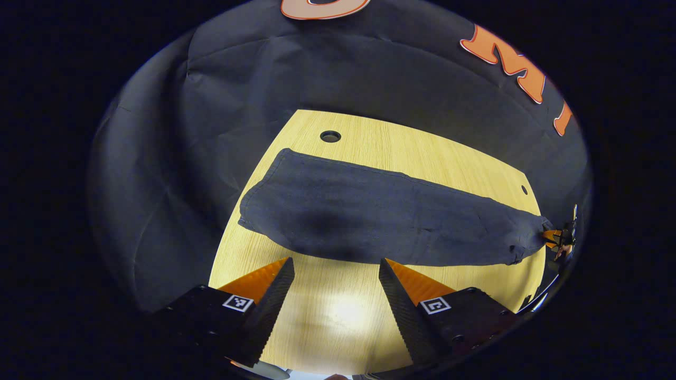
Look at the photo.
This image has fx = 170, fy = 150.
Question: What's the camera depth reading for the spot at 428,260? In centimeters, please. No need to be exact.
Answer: 24 cm

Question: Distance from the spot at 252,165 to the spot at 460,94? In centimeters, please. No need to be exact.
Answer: 64 cm

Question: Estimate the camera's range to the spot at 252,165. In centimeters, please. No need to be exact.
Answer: 52 cm

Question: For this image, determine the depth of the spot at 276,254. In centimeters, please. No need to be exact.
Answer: 23 cm

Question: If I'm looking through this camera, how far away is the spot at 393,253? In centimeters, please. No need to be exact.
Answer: 25 cm

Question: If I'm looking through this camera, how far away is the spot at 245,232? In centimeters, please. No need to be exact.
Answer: 25 cm

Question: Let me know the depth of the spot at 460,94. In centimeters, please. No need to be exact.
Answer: 22 cm

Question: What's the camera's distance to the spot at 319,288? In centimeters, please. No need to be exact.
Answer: 21 cm

